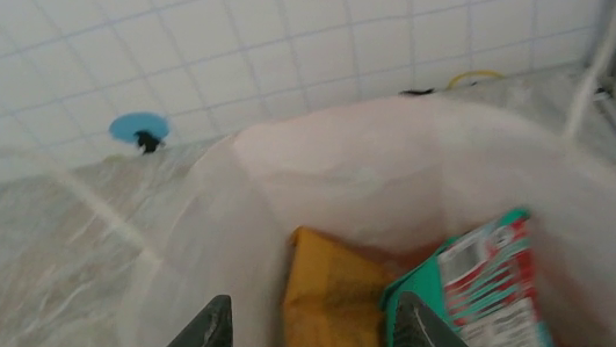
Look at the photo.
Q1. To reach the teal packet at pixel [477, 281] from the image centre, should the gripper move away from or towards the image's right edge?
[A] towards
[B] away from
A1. A

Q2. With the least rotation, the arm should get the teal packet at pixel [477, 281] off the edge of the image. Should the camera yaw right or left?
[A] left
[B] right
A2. A

